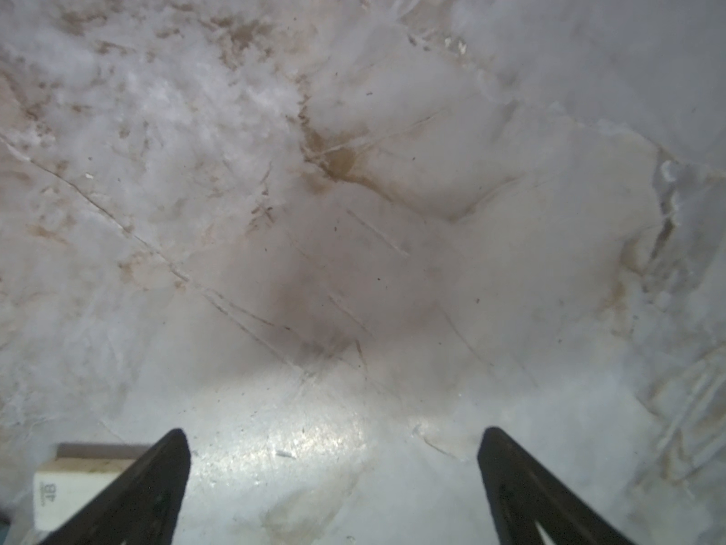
Prompt: Tell me how much farther the gripper must advance to line up with the white eraser located at (81, 481). Measure in centimetres. Use a full sentence.
Response: Along the gripper's pointing direction, the white eraser located at (81, 481) lies ahead of the fingertips by 1.2 centimetres.

Prompt: Is the white eraser located at (81, 481) leftward or rightward of the gripper? Use a full sentence.
Response: To center on the white eraser located at (81, 481), the arm must translate left.

Prompt: Which vertical adjustment, up or down in the camera picture, aims the jaws straight at the white eraser located at (81, 481)? Use a full sentence.
Response: Pointing the TCP at the white eraser located at (81, 481) means moving it in the image down.

